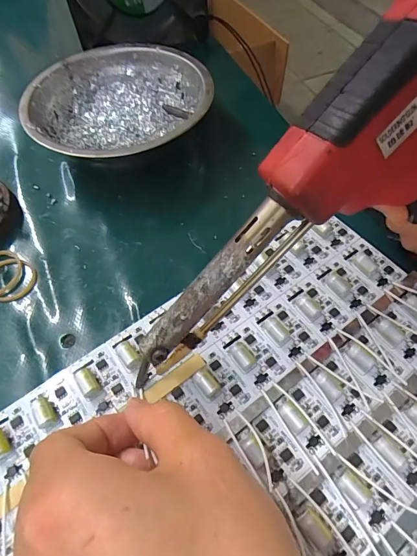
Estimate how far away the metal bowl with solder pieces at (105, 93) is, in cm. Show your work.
Endpoints: (18, 117), (213, 84)
True span ≈ 14.5 cm
Apparent span = √((213 - 18)² + (117 - 84)²) = 198 px
Focal length ≈ 360 px
Distance = focal length × true span / apparent span = 360 × 14.5 / 198 = 26.4 cm
